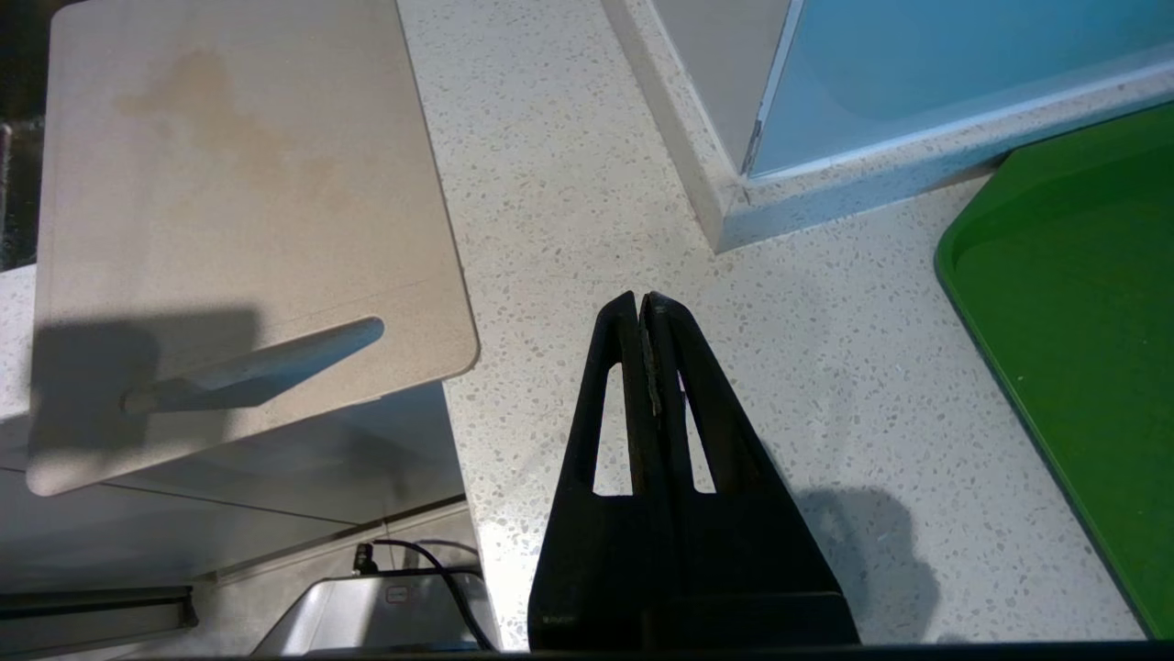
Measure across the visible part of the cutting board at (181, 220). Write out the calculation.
Physical size: about 25.4 cm
Edge pixels: (37, 256), (434, 159)
Size in pixels = sqrt((434 - 37)^2 + (256 - 159)^2) = 409 px
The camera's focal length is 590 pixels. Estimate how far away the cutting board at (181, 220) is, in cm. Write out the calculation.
Distance = focal length * physical size / size in pixels = 590 * 25.4 / 409 = 36.6 cm
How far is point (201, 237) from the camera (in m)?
0.359
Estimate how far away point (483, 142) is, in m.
0.370
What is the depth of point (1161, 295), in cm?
30.7
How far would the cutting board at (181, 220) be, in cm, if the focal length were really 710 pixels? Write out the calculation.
Distance = focal length * physical size / size in pixels = 710 * 25.4 / 409 = 44.1 cm
